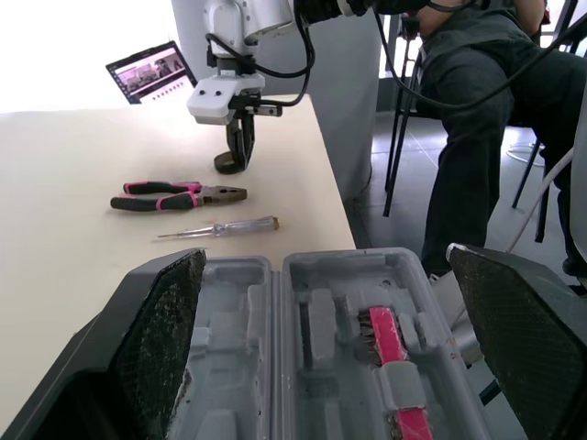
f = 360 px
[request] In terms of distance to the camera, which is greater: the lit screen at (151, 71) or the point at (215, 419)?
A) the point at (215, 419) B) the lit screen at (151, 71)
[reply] B) the lit screen at (151, 71)
